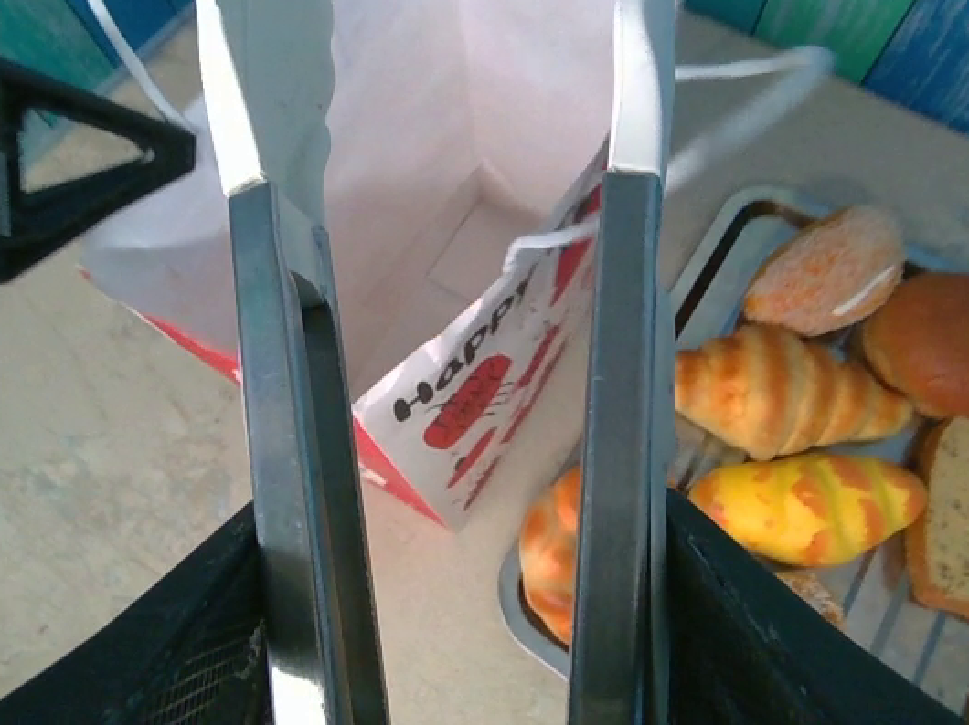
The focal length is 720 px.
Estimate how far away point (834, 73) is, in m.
0.569
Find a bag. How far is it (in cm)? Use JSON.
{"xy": [468, 114], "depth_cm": 41.8}
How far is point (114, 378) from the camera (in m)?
0.502
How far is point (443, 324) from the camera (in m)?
0.479
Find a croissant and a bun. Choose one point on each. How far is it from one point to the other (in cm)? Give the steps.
Croissant: at (770, 391), depth ≈ 40.5 cm
Bun: at (953, 340), depth ≈ 41.7 cm
Difference in the image plane ≈ 11.7 cm
Depth difference = 41.7 − 40.5 = 1.2 cm
Straight-line distance = √(difference in the image plane² + depth difference²) = √(11.7² + 1.2²) = 11.8 cm
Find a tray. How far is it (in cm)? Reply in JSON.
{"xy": [964, 665], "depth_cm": 38.5}
